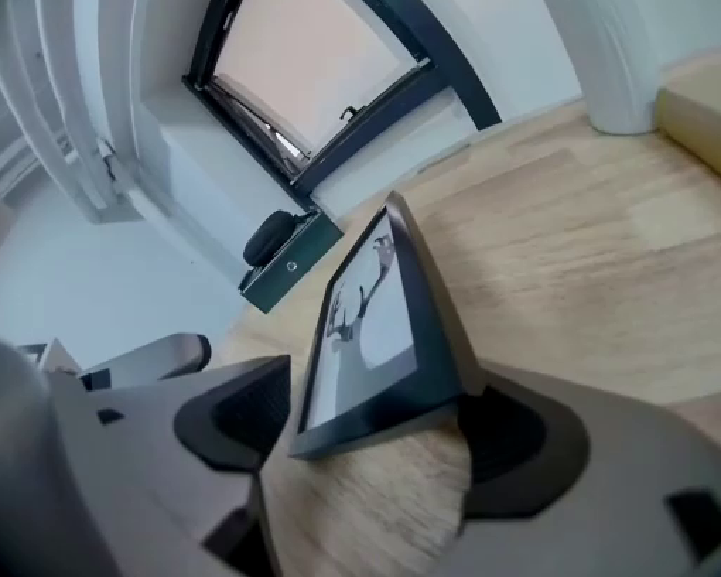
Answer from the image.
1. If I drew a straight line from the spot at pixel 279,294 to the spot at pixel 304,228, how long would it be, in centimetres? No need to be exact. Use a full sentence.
The spot at pixel 279,294 and the spot at pixel 304,228 sit about 15 cm from each other.
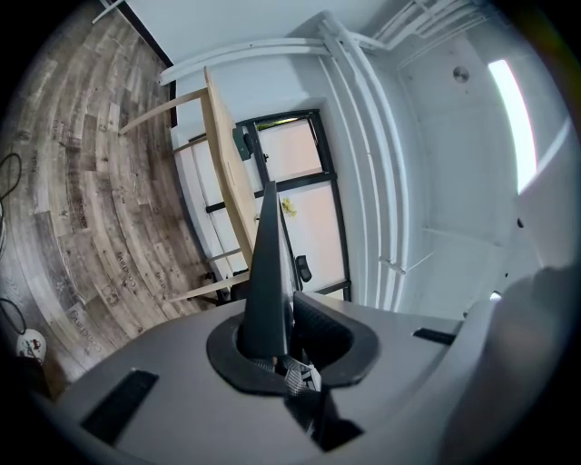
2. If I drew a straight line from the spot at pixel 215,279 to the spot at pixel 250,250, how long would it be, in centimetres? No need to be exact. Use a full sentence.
The spot at pixel 215,279 and the spot at pixel 250,250 sit about 97 cm from each other.
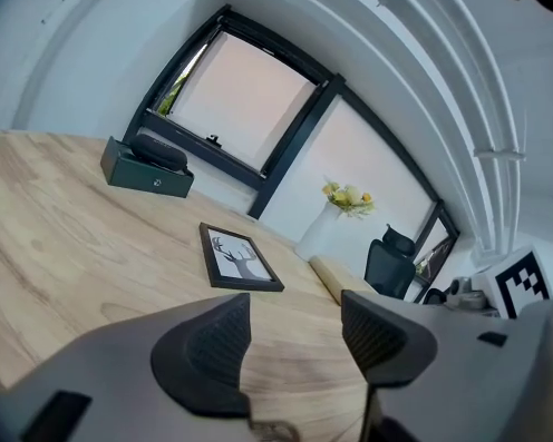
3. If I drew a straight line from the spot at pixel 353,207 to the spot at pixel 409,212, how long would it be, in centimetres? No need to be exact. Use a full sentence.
The spot at pixel 353,207 and the spot at pixel 409,212 sit about 132 cm from each other.
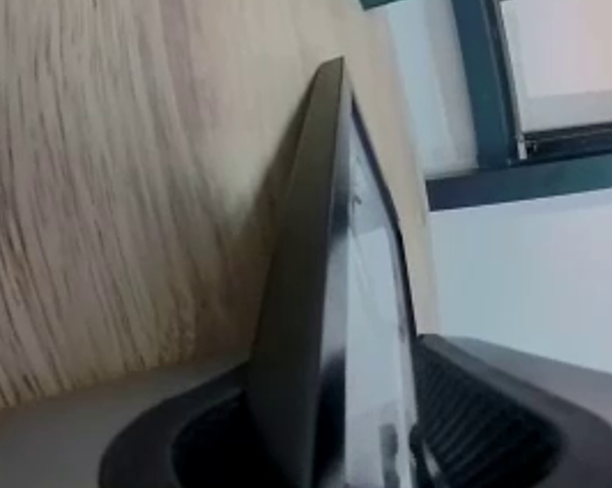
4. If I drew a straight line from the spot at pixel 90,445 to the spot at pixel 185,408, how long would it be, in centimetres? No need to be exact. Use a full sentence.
The spot at pixel 90,445 and the spot at pixel 185,408 sit about 2 cm from each other.
